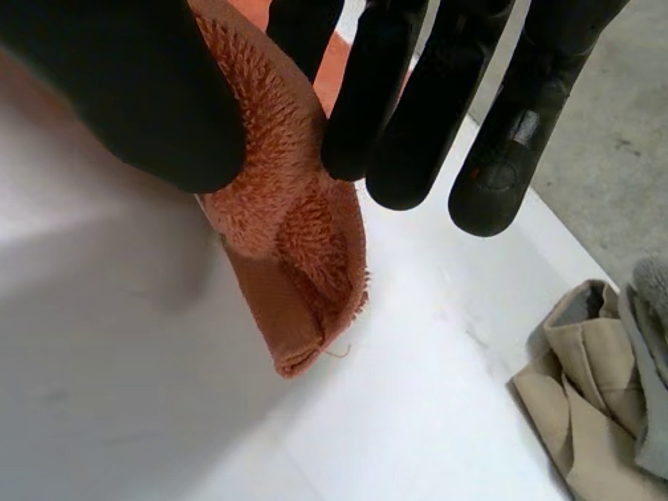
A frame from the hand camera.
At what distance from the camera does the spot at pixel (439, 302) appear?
11.7 in
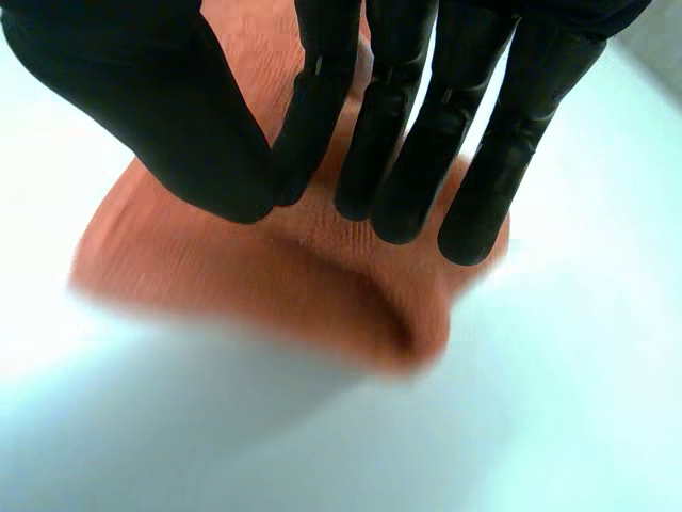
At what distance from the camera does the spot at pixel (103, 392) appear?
5.8 in
